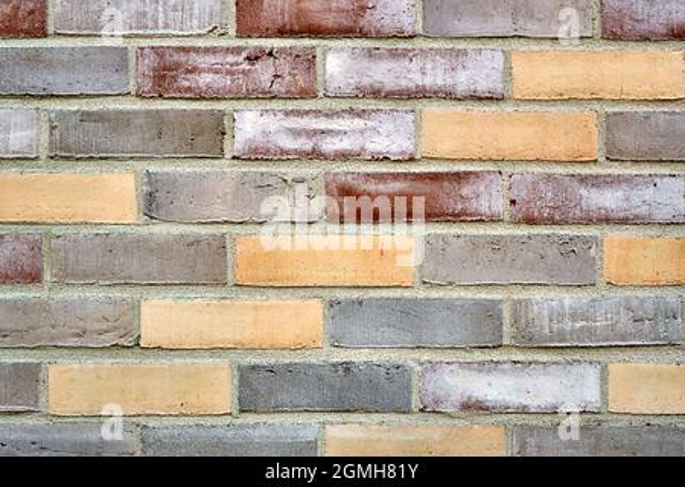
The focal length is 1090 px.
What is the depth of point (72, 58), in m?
1.41
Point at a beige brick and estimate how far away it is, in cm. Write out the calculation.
Pixel: (232, 324)
Endpoints: (140, 324), (321, 324)
Size in the image = 321 - 140 = 181 px
True size ≈ 23.5 cm
Distance = focal length × true size / size in the image = 1090 × 23.5 / 181 = 141.5 cm
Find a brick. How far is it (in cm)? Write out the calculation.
Pixel: (140, 388)
Endpoints: (49, 390), (230, 388)
Size in the image = √((230 - 49)² + (390 - 388)²) = 181 px
True size ≈ 23.6 cm
Distance = focal length × true size / size in the image = 1090 × 23.6 / 181 = 142.1 cm
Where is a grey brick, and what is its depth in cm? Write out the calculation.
Pixel: (510, 387)
Endpoints: (420, 387), (600, 387)
Size in the image = 600 - 420 = 180 px
True size ≈ 23.5 cm
Distance = focal length × true size / size in the image = 1090 × 23.5 / 180 = 142.3 cm
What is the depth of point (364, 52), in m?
1.42
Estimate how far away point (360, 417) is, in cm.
143.4
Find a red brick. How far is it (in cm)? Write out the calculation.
Pixel: (226, 72)
Endpoints: (137, 72), (315, 72)
Size in the image = 315 - 137 = 178 px
True size ≈ 23.0 cm
Distance = focal length × true size / size in the image = 1090 × 23.0 / 178 = 140.8 cm
